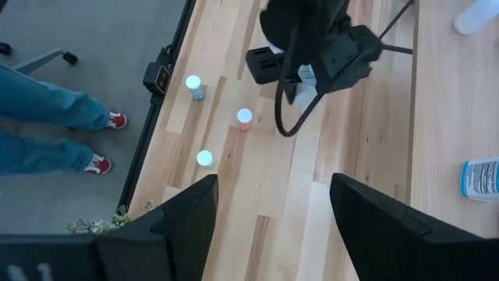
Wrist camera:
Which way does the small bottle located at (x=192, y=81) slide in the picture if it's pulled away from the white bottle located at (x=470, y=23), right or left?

left

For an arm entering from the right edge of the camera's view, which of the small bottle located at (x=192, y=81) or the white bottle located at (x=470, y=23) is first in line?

the white bottle

